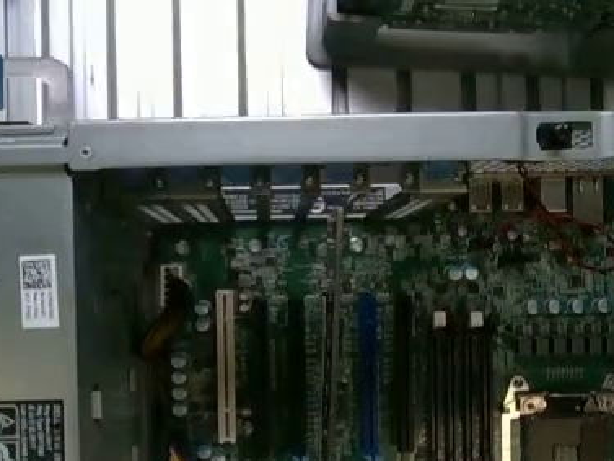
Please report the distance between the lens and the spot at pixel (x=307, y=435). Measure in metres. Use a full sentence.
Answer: Measured from the camera, the spot at pixel (x=307, y=435) is 0.366 metres away.
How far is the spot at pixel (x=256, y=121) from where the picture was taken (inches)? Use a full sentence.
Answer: The camera is separated from the spot at pixel (x=256, y=121) by 8.9 inches.
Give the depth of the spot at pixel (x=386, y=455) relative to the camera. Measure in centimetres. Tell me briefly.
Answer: The depth of the spot at pixel (x=386, y=455) is 36.8 centimetres.
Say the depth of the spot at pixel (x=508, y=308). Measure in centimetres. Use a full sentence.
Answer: The camera sees the spot at pixel (x=508, y=308) at a depth of 38.0 centimetres.
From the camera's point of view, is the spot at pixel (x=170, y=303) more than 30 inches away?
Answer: no
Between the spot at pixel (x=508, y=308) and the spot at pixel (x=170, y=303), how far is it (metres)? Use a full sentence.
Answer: Measured point to point, the spot at pixel (x=170, y=303) and the spot at pixel (x=508, y=308) are 0.200 metres apart.
